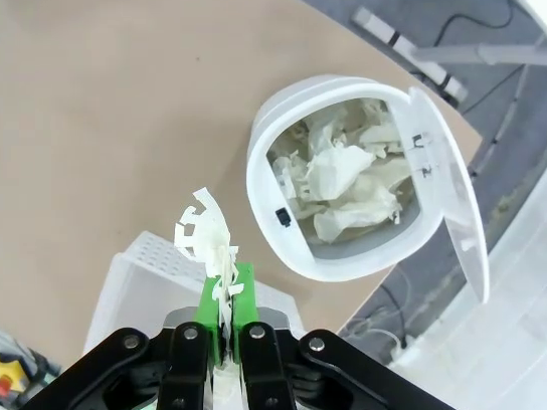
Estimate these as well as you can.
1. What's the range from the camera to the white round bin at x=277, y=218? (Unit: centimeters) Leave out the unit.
24.2
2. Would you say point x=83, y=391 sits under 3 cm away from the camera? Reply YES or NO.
NO
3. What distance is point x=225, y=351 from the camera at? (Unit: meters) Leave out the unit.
0.126
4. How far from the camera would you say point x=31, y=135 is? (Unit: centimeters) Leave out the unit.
33.8
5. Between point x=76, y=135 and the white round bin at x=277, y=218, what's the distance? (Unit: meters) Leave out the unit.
0.246
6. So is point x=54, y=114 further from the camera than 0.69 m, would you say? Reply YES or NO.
NO
